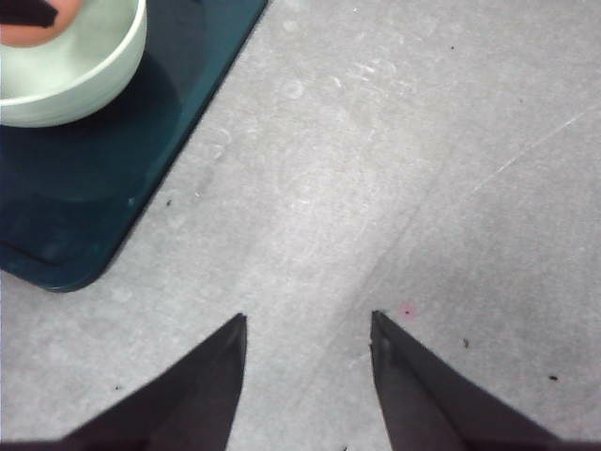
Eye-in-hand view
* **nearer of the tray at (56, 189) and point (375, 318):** point (375, 318)
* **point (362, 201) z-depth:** 27.3 cm
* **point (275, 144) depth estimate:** 28.2 cm
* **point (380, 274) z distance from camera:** 25.8 cm
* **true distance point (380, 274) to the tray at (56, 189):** 20.0 cm
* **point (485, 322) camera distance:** 25.3 cm
